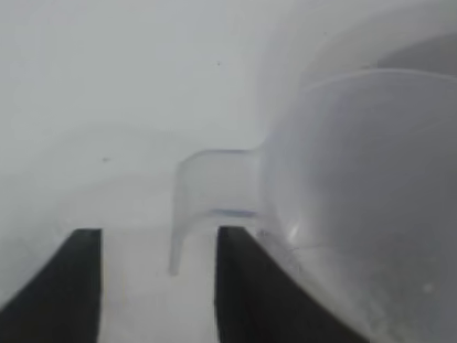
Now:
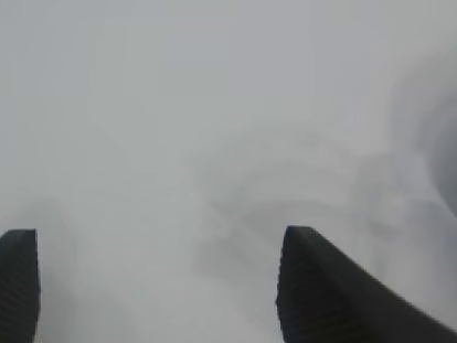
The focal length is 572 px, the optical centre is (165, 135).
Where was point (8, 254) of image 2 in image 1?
on the gripper
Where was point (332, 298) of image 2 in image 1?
on the gripper
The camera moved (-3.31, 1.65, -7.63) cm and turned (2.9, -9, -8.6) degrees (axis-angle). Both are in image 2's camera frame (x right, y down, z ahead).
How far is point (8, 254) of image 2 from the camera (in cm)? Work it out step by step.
In image 1: it moves with the camera, so can't triangulate
Depth by eye ≈ 10.5 cm
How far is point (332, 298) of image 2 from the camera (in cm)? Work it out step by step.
In image 1: it moves with the camera, so can't triangulate
Depth by eye ≈ 9.3 cm
